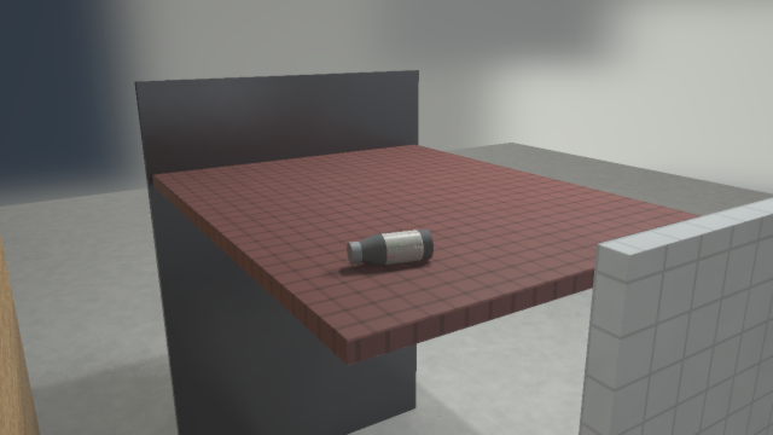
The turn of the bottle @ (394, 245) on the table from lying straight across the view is 19 deg.
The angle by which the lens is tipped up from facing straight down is 73 deg.
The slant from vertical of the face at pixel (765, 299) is 0 deg.
